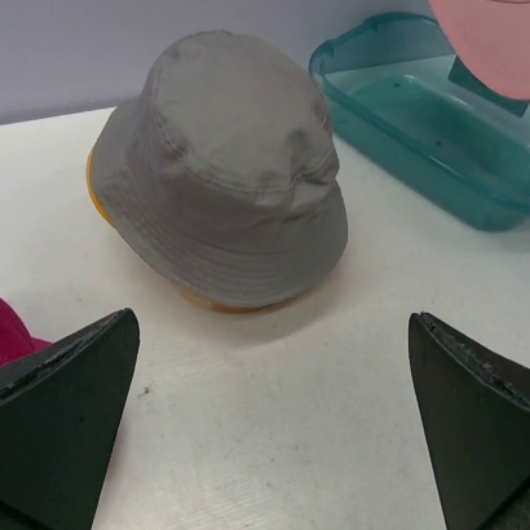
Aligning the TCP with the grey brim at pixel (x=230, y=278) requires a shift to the left.
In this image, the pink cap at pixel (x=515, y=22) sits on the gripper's right.
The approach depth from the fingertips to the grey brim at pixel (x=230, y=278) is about 7.2 inches.
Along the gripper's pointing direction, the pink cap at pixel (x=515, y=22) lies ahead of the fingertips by 13.1 inches.
